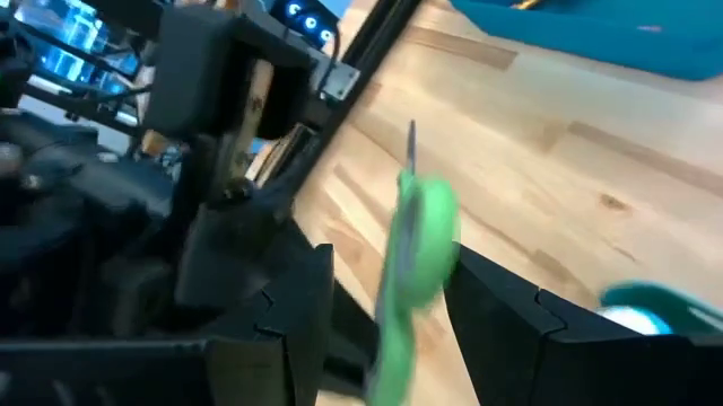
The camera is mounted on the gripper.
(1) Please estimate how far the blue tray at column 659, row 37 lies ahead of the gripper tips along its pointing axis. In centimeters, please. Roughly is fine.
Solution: 17
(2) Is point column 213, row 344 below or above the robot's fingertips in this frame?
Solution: below
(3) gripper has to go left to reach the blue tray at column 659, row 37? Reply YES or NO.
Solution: NO
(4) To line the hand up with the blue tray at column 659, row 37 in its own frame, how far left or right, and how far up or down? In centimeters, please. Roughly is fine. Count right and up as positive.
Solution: (19, 7)
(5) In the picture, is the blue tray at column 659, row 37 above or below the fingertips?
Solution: above
